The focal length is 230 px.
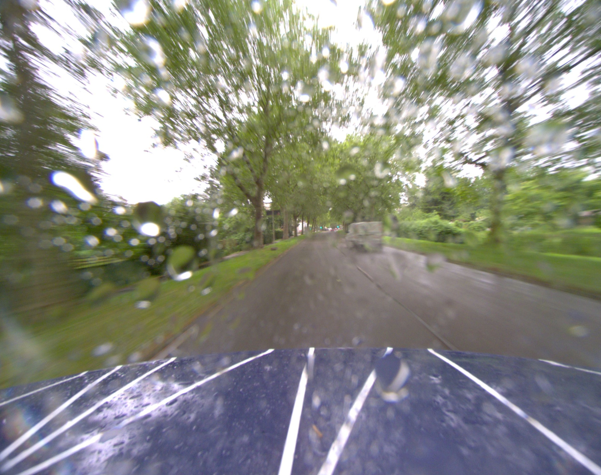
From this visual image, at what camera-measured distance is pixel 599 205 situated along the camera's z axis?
16.1m

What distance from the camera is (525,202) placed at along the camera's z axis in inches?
738

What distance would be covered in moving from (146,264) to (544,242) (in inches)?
1159

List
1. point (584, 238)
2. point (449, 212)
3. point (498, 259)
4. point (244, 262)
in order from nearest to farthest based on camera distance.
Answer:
point (498, 259) → point (244, 262) → point (584, 238) → point (449, 212)

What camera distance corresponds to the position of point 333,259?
11319 mm

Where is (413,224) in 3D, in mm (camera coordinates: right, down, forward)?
(15826, -1749, 31340)

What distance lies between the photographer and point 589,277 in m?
4.98

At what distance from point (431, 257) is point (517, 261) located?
10.8 ft

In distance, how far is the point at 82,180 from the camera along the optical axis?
9.03 meters

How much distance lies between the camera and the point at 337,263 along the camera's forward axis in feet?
34.0

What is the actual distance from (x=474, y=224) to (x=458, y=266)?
38105 mm

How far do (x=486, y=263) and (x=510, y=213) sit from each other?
18841 millimetres

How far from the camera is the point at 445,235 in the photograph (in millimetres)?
26062

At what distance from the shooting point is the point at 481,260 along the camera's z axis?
815 centimetres

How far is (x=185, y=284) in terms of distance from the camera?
22.3 feet

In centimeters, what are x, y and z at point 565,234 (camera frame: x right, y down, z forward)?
(1971, -20, 1605)

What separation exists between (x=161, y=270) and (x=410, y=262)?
589 inches

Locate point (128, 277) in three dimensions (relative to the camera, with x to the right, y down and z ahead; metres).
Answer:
(-10.06, 2.34, 14.18)

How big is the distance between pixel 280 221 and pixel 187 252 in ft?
88.9

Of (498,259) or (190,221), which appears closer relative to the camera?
(498,259)

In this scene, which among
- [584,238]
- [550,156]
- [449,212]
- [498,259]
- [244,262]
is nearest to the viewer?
[498,259]

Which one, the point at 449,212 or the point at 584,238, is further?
the point at 449,212

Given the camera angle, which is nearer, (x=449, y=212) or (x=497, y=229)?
(x=497, y=229)
